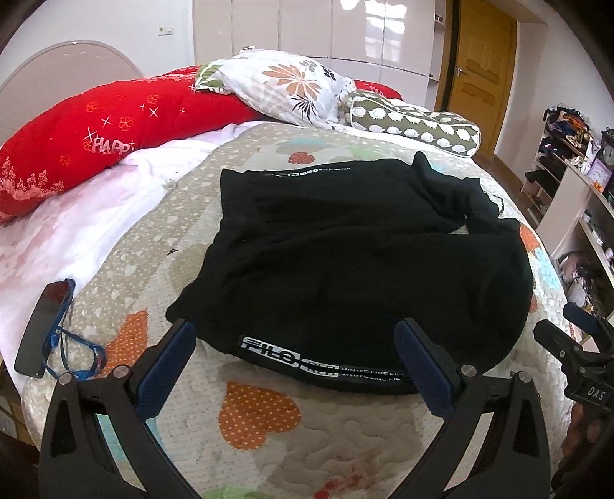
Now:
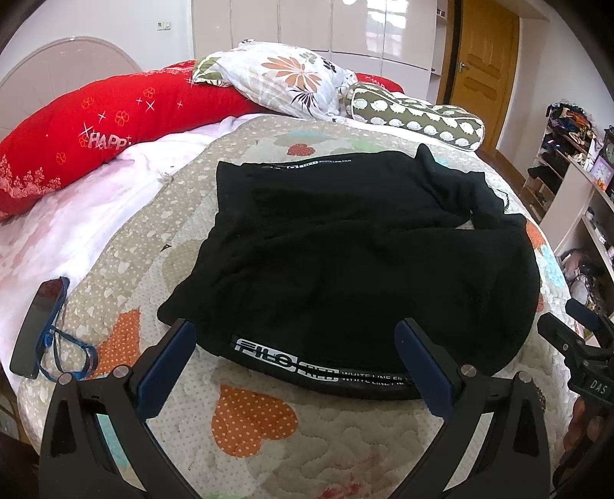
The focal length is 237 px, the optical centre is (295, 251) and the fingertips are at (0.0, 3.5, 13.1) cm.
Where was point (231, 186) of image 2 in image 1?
[234, 193]
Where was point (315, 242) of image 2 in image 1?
[316, 247]
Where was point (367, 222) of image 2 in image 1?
[368, 228]
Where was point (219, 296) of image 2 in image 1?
[226, 297]
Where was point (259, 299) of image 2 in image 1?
[264, 300]
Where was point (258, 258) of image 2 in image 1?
[263, 262]
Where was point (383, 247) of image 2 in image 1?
[384, 251]
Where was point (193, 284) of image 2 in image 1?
[200, 286]
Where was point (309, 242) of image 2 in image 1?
[313, 246]
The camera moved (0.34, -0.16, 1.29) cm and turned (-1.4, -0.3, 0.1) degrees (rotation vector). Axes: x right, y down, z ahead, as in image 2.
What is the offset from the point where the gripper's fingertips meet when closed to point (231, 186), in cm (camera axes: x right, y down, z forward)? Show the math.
In image 1: (234, 193)
Lens distortion: small
Corrected for the turn = (234, 193) rotated by (1.4, 0.3, -0.1) degrees = (235, 187)
Disparity in x = 235 - 231 = 4 px, too small to triangulate
Depth by eye ≈ 28.6 cm
Right of the camera ≈ -8.2 cm
Down from the camera ≈ -8.3 cm
From the fingertips = (right, down, depth) - fingertips = (-8.2, -8.3, 28.6) - (0.0, 3.5, 13.1) = (-8.2, -11.8, 15.5) cm
Would closing now pinch that exact spot? no
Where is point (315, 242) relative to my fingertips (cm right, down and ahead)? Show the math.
In image 1: (316, 247)
Lens distortion: small
Corrected for the turn = (316, 247) rotated by (1.4, 0.3, -0.1) degrees = (317, 241)
Disparity in x = 317 - 315 = 2 px, too small to triangulate
Depth by eye ≈ 21.1 cm
Right of the camera = (x - centre x) · depth / focal length = (315 - 295) · 21.1 / 237 = 1.8 cm
Down from the camera = (y - centre y) · depth / focal length = (242 - 251) · 21.1 / 237 = -0.8 cm
From the fingertips = (right, down, depth) - fingertips = (1.8, -0.8, 21.1) - (0.0, 3.5, 13.1) = (1.8, -4.3, 8.0) cm
Would closing now pinch that exact spot? no
